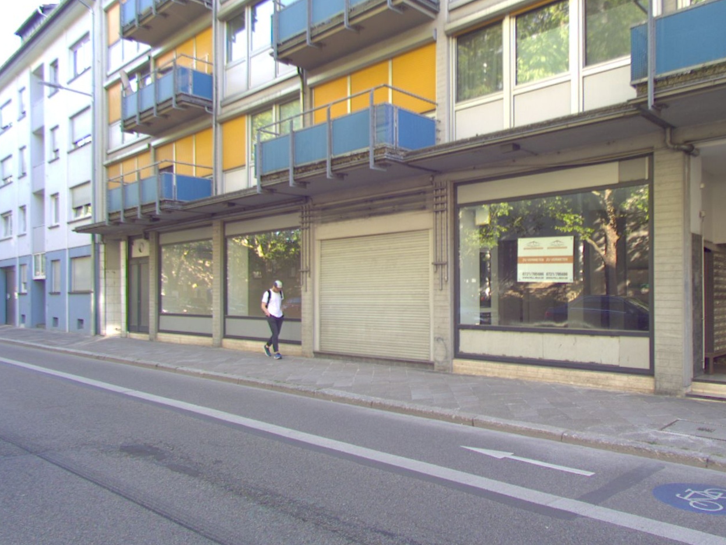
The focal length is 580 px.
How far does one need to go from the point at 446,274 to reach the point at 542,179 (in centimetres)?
236

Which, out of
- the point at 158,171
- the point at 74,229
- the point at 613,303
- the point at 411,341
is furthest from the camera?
the point at 74,229

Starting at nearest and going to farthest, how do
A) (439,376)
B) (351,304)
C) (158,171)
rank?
1. (439,376)
2. (351,304)
3. (158,171)

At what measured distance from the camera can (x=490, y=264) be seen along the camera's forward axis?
460 inches

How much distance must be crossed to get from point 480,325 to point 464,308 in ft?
1.82

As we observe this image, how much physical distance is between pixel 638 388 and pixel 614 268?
12149 millimetres

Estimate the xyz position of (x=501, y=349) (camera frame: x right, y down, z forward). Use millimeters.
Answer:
(2330, 1252, 9549)

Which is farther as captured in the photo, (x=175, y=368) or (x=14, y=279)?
(x=14, y=279)

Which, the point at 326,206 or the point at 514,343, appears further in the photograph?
the point at 326,206

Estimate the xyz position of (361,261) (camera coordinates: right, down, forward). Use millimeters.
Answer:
(-14, -223, 12208)

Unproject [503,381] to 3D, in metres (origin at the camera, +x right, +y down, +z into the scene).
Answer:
(2.30, 1.72, 9.29)

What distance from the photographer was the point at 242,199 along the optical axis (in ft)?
45.1

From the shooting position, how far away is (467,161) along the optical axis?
9.61 metres

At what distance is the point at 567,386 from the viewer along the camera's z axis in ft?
27.9

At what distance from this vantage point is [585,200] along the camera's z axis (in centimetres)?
930

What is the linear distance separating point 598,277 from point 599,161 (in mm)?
6786

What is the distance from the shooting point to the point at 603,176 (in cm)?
829

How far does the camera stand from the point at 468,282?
1052 centimetres

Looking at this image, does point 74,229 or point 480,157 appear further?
point 74,229

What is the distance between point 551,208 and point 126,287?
15531mm

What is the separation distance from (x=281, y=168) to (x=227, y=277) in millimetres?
5466

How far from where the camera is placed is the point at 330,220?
12.9m

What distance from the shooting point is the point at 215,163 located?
53.8 feet
